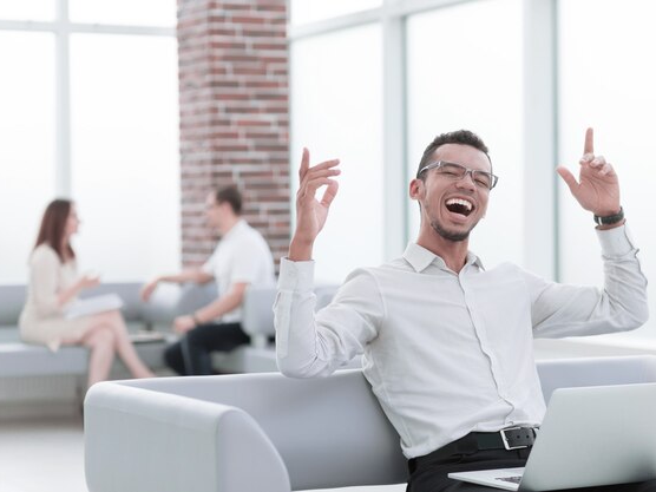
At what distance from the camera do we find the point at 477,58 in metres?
10.3

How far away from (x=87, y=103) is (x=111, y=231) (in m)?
0.95

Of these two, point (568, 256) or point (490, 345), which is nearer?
point (490, 345)

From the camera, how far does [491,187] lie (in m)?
4.70

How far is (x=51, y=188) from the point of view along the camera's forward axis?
12.9 m

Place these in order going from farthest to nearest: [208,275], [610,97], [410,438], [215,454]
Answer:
[208,275] → [610,97] → [410,438] → [215,454]

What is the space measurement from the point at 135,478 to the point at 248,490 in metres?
0.51

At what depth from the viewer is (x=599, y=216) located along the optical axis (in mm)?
4767

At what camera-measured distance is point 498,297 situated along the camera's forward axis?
15.3 ft

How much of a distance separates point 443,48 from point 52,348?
9.50ft

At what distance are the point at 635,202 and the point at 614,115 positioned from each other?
0.48 meters

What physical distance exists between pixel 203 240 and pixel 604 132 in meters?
4.05

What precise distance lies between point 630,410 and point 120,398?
115 cm

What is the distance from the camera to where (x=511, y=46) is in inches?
388

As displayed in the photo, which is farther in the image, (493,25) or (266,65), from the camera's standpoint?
(266,65)

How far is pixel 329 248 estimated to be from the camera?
12.5 metres

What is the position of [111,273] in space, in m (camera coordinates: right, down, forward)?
(-1.58, 0.20, 13.19)

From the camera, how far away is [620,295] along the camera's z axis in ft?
15.7

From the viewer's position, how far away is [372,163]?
11.7 metres

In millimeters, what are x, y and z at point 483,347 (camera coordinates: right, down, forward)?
(389, 254, 4528)

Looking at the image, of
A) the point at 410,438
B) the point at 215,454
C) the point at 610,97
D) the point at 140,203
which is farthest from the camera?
the point at 140,203

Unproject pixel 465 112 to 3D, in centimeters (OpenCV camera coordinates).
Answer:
(80, -77, 1046)

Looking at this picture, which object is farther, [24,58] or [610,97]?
[24,58]
